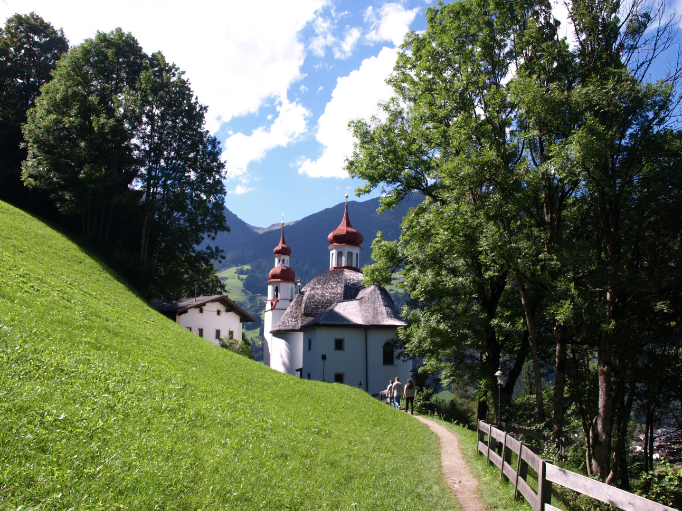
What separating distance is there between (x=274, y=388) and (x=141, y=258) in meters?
21.0

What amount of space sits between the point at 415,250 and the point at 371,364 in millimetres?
19147

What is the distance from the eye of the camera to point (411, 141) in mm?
18853

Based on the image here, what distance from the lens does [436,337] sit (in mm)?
17880

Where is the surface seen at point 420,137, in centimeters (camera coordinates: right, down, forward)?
(307, -450, 1786)

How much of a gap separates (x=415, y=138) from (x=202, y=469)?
15156 mm

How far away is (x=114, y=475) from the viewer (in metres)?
5.36

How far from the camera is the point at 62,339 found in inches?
406

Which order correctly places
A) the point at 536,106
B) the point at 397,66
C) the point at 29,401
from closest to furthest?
the point at 29,401 < the point at 536,106 < the point at 397,66

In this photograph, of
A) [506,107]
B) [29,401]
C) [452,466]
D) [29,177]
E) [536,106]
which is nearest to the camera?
[29,401]

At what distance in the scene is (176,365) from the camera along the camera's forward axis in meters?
12.5

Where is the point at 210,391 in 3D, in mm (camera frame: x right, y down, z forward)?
(-3088, 3220, 11087)

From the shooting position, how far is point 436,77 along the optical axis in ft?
58.5

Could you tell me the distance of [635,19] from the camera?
14444 millimetres

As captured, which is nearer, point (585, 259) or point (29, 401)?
point (29, 401)

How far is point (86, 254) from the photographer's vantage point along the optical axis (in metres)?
25.5

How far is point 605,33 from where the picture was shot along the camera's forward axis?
48.2ft

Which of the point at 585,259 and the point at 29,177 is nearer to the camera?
the point at 585,259

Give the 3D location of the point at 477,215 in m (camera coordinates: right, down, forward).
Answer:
(4.33, -1.25, 14.67)

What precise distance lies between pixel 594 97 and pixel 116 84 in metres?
32.1

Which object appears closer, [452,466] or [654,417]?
[452,466]

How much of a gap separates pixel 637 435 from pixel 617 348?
2247 cm

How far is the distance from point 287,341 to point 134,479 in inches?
1554
